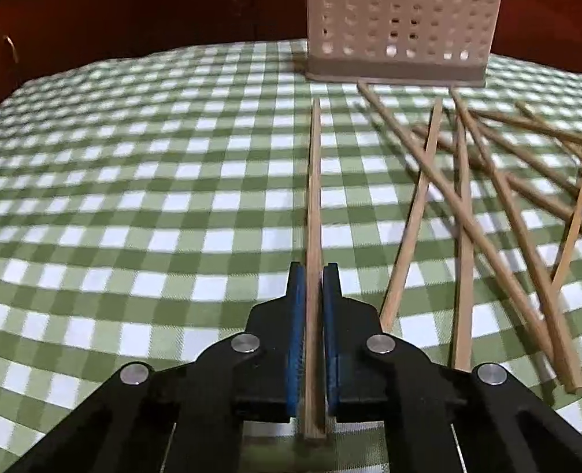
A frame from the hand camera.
**Question:** Quick one: depth of the point at column 46, row 102? Round it.
**Answer:** The depth is 12 inches.

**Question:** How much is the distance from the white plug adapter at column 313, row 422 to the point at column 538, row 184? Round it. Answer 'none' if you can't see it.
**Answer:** none

**Question:** Give me the range from the camera to the point at column 559, row 396. Round it.
**Answer:** 4 inches.

**Question:** How far does the chopstick at column 312, row 218 lie from the point of view of this shot? Round it. Answer 'none' if you can't see it.
**Answer:** Roughly 7 inches.

